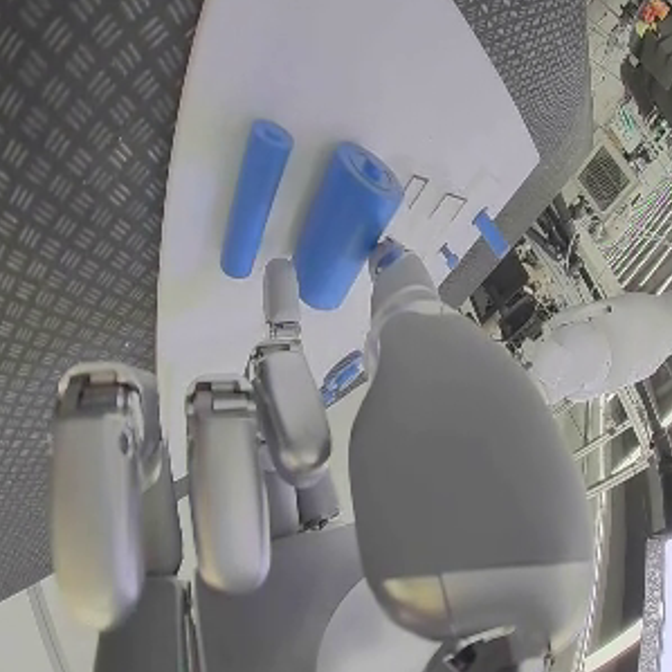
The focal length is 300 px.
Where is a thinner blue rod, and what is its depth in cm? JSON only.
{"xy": [252, 198], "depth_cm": 9.3}
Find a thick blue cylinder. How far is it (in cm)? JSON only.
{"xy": [342, 223], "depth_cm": 11.7}
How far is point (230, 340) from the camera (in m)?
0.180
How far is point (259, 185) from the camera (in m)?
0.090
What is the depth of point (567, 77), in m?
0.186
